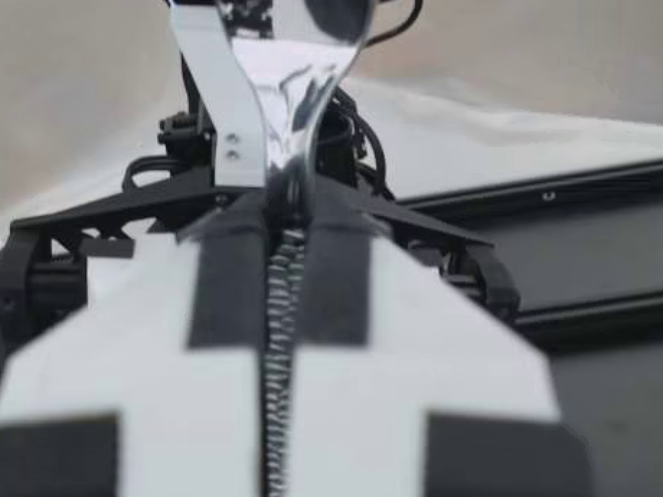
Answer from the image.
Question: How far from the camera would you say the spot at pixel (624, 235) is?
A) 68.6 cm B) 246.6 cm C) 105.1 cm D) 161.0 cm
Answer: A

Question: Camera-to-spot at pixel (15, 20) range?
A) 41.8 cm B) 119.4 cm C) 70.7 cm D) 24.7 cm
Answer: C

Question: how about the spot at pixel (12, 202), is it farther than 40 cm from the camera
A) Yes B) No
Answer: A

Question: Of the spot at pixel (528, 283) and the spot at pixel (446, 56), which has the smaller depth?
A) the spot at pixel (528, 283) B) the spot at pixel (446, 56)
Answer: A

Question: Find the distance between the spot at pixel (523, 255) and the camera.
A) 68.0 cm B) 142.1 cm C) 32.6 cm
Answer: A

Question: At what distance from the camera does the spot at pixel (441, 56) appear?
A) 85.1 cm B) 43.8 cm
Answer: A

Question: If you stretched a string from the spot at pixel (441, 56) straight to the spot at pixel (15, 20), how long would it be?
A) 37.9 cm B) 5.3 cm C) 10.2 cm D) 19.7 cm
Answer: A

